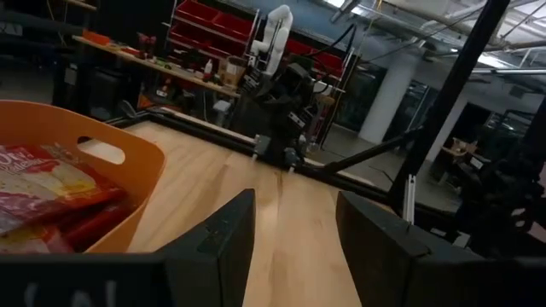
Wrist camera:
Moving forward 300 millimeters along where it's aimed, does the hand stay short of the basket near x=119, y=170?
No.

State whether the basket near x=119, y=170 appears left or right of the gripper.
Left.

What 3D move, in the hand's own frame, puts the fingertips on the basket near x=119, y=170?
194 millimeters left, 72 millimeters down, 201 millimeters forward.

